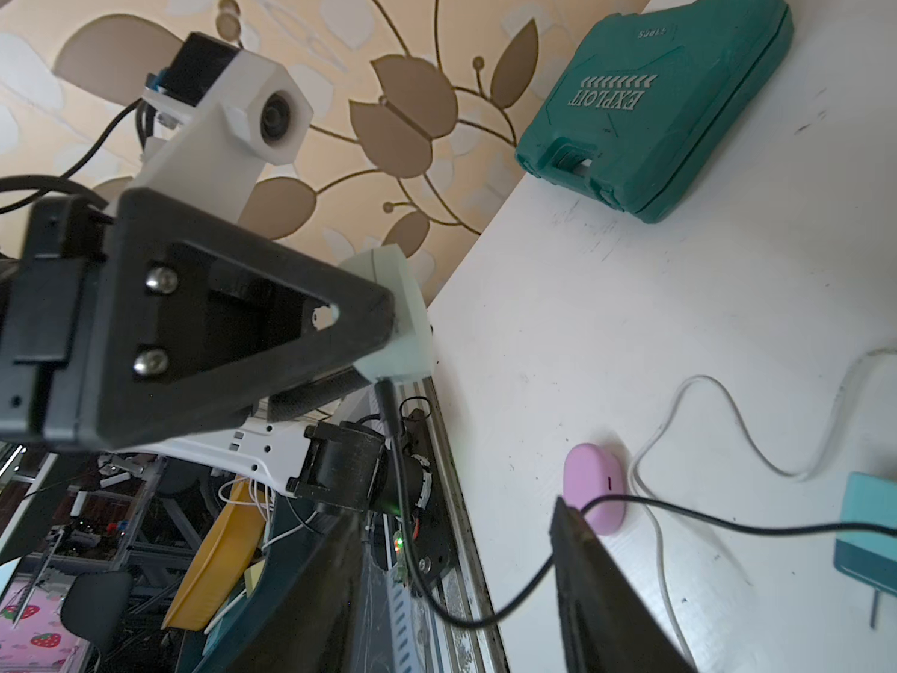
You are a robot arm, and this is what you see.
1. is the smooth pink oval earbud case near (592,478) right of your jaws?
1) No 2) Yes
2) Yes
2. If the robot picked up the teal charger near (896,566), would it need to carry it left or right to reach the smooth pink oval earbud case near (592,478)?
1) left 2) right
1) left
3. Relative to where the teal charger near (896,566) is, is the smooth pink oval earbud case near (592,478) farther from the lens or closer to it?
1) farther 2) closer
1) farther
